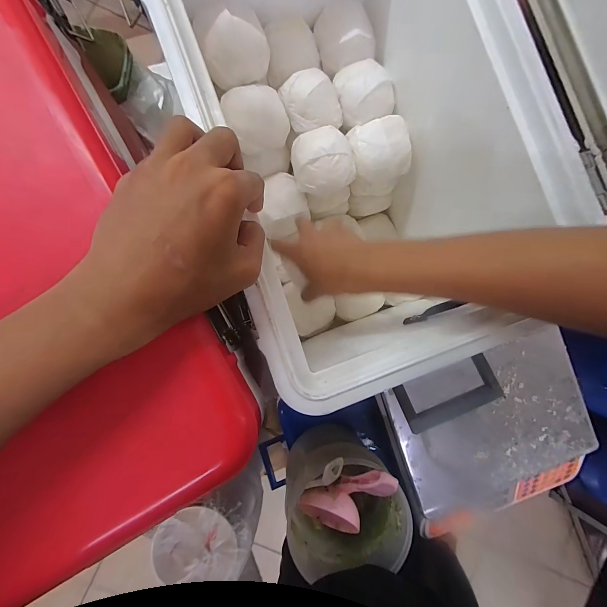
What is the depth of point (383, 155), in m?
0.391
